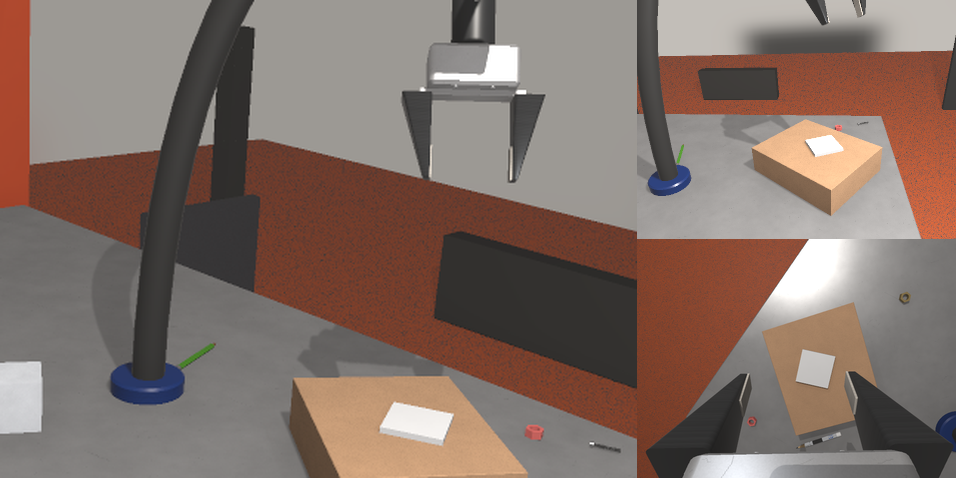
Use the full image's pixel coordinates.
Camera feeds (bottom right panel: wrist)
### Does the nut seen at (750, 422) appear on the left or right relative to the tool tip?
left

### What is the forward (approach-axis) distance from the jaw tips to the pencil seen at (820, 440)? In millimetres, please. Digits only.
220

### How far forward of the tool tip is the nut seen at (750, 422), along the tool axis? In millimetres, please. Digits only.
249

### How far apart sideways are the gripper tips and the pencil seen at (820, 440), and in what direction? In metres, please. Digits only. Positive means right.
0.057

